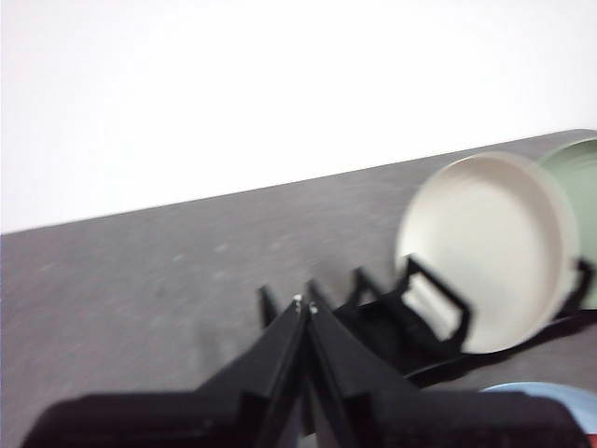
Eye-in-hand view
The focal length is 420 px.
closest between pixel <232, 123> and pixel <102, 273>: Pixel <102, 273>.
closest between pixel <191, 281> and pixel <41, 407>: Pixel <41, 407>.
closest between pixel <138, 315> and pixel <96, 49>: Pixel <138, 315>.
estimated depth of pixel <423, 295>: 48.3 centimetres.
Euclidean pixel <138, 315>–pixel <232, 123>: 39.5 centimetres.
